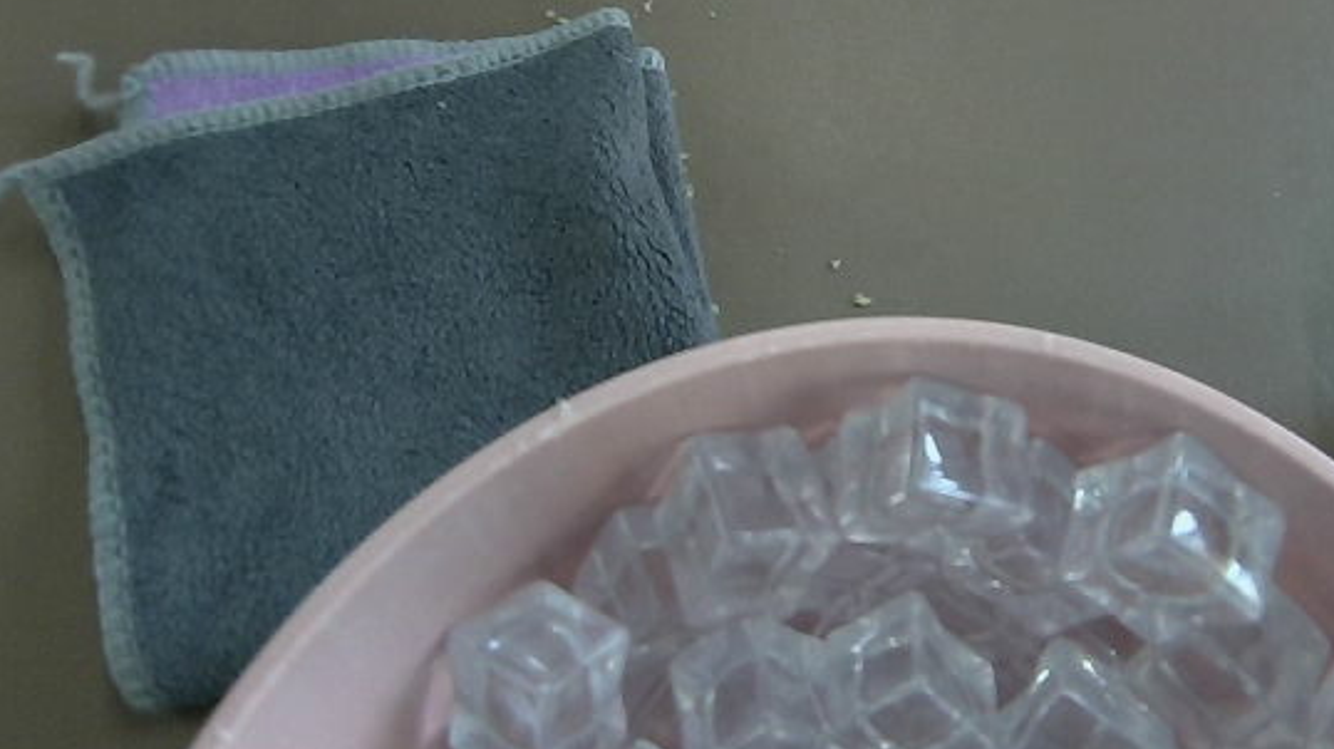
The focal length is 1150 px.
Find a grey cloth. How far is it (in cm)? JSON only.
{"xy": [335, 286], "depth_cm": 23.9}
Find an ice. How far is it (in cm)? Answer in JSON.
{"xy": [1174, 541], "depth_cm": 16.7}
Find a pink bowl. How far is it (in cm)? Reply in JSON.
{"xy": [326, 740], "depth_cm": 15.5}
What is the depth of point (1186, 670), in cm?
17.5
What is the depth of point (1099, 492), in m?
0.169
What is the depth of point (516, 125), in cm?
25.6
